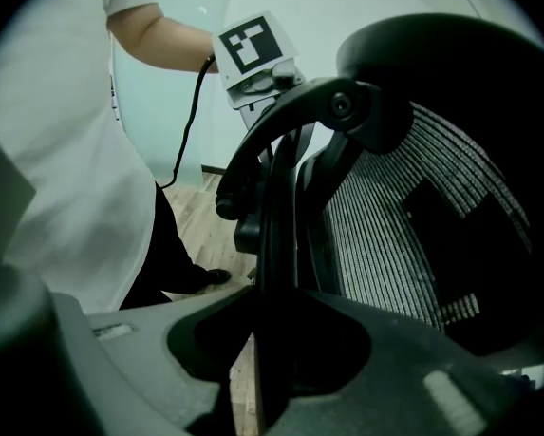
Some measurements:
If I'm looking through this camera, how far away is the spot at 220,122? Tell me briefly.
Roughly 1.28 m.
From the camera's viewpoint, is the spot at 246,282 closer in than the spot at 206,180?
Yes
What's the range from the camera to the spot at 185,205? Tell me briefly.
Roughly 1.44 m.
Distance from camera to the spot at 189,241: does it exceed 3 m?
No
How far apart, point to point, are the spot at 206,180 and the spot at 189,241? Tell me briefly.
They're about 0.87 m apart.
